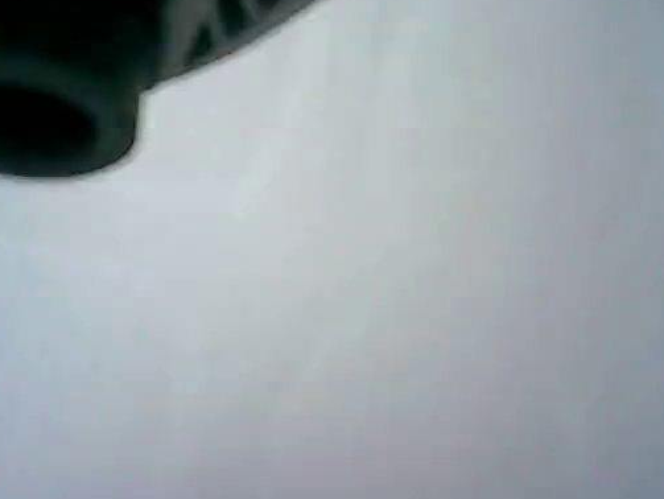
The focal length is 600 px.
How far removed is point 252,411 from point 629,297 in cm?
15.7

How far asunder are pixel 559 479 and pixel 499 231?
10.5 cm

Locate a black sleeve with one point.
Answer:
(19,111)

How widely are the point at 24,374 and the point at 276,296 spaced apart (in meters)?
0.106

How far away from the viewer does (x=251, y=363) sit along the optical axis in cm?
24.0

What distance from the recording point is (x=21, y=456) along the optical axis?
236 millimetres

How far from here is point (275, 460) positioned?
0.799ft

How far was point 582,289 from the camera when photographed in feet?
0.807

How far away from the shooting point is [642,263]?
0.810 feet

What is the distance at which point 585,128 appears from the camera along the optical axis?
0.241 metres

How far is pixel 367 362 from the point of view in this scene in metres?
0.243

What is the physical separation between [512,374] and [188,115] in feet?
0.541

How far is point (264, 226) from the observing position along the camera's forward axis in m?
0.235

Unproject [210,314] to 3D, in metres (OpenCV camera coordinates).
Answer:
(-0.048, 0.026, 0.237)

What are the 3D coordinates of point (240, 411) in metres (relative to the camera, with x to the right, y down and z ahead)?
(-0.037, 0.065, 0.241)
